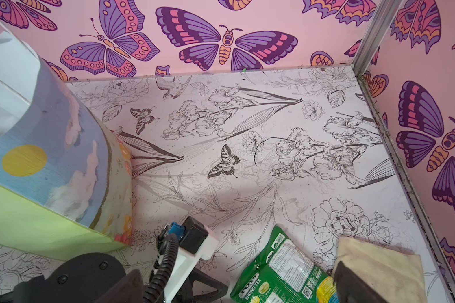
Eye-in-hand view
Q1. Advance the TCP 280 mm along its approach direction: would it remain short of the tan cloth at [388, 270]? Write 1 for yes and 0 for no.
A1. 0

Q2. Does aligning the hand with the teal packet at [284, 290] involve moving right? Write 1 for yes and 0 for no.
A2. 1

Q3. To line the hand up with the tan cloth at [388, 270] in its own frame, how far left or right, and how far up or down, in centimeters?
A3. 24.3 cm right and 18.9 cm down

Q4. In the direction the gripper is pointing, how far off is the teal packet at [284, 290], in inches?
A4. around 4.9 in

